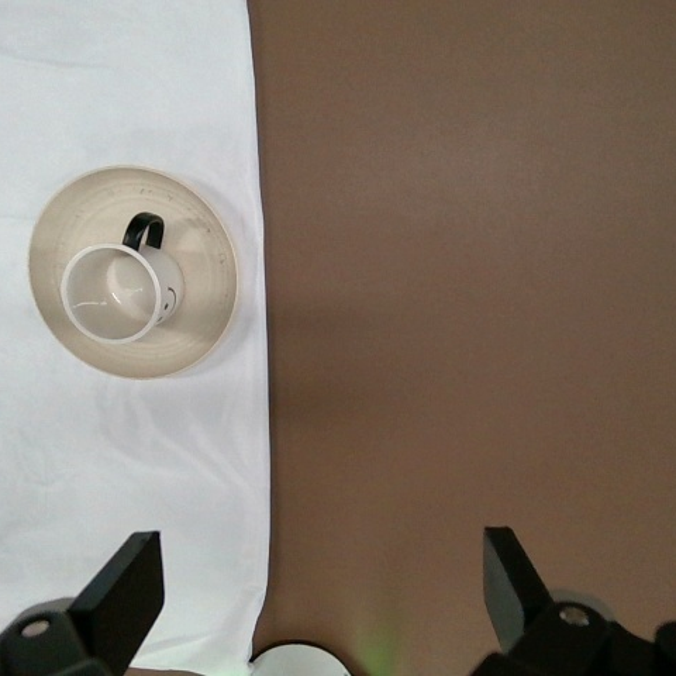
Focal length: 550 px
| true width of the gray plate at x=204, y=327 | 222 mm |
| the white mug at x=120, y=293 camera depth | 598 mm |
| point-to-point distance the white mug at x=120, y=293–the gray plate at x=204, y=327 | 100 mm |
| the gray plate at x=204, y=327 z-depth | 603 mm |
